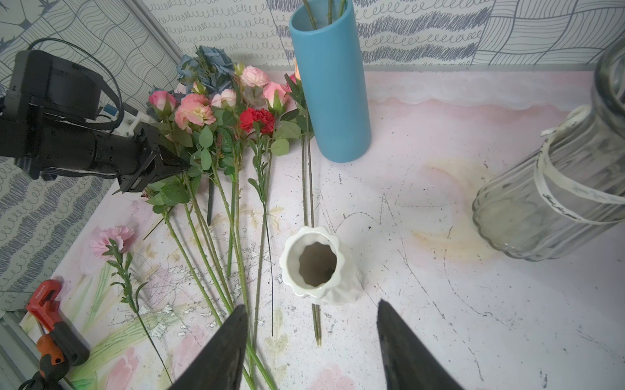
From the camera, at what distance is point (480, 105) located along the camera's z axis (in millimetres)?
376

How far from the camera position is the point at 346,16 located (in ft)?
0.723

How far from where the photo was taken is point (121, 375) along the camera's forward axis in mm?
353

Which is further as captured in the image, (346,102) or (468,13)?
(468,13)

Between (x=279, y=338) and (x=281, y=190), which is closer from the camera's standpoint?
(x=279, y=338)

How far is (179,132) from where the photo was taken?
448 mm

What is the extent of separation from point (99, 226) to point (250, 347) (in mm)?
471

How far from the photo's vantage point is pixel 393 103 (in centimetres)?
42.8

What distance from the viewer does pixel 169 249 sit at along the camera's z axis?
431 mm

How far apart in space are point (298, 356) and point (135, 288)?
1.110 feet

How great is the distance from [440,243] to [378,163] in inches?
5.96

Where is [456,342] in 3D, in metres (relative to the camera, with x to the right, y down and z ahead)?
(0.175, 0.169, 0.260)

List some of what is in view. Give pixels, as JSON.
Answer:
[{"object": "white vase", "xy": [341, 291]}]

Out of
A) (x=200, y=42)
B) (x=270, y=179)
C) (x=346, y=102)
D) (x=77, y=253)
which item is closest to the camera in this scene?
(x=346, y=102)

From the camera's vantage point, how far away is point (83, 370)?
0.374m

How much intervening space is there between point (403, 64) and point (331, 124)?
290mm

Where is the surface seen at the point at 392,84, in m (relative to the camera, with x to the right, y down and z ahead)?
(0.170, -0.203, 0.447)

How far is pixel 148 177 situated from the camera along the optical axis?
0.361 m
